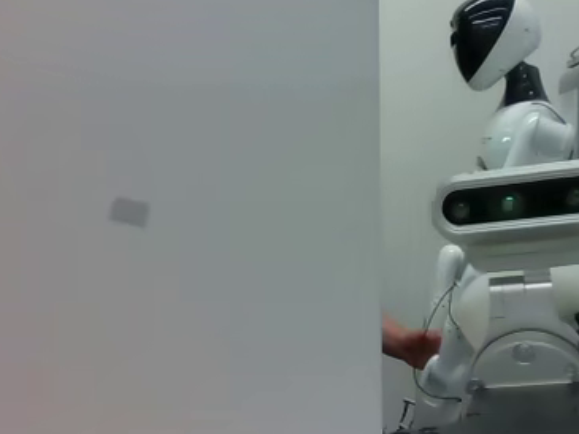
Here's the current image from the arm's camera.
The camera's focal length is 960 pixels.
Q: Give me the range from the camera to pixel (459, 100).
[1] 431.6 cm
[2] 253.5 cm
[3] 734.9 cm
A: [2]
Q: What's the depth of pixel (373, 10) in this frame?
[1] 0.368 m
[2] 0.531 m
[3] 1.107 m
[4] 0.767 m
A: [4]
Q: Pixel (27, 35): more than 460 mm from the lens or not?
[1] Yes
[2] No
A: [1]
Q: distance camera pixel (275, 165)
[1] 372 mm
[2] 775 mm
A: [2]
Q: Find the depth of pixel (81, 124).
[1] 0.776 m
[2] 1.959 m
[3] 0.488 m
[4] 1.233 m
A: [1]
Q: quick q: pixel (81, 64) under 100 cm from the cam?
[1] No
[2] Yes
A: [2]
